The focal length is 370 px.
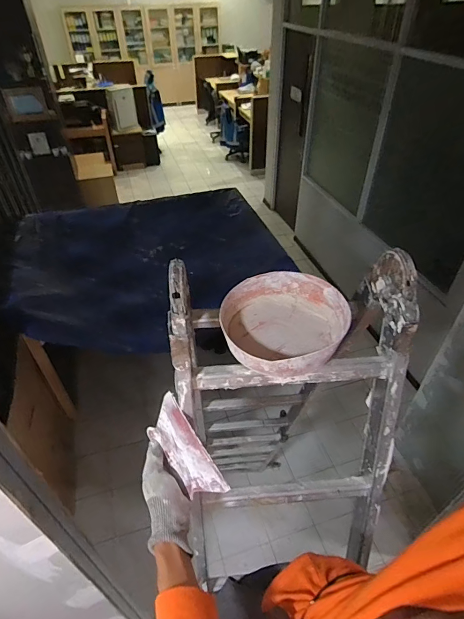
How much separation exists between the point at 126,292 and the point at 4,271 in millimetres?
794

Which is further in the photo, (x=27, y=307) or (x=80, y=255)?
(x=80, y=255)

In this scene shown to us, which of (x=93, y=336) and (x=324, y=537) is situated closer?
(x=324, y=537)

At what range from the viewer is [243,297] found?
693mm

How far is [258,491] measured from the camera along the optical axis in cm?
72.1

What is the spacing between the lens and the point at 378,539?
216.9 cm

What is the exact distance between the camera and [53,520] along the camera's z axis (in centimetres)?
73.0

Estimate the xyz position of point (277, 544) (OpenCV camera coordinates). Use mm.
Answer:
(266, 1380, 2193)

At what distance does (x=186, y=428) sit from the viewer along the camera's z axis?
0.591 metres

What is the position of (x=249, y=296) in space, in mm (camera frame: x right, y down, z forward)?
(33, -25, 698)

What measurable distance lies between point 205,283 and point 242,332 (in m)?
2.178

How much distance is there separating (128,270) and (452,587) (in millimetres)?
2680

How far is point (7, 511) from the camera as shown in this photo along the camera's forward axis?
1.888ft

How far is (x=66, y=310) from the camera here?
7.920 feet

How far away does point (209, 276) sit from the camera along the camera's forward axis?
2820mm

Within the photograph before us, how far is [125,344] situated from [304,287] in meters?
2.219

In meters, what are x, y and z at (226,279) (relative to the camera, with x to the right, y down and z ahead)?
(-0.040, -0.225, 2.772)

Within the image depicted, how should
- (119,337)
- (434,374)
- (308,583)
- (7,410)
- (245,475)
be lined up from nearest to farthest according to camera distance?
(308,583), (7,410), (434,374), (245,475), (119,337)

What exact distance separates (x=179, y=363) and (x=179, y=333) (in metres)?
0.049

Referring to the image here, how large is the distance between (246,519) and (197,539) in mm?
1660

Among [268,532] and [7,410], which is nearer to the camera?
[7,410]

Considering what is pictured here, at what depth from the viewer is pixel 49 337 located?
2291 mm

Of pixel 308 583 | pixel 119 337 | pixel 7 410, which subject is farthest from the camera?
pixel 119 337
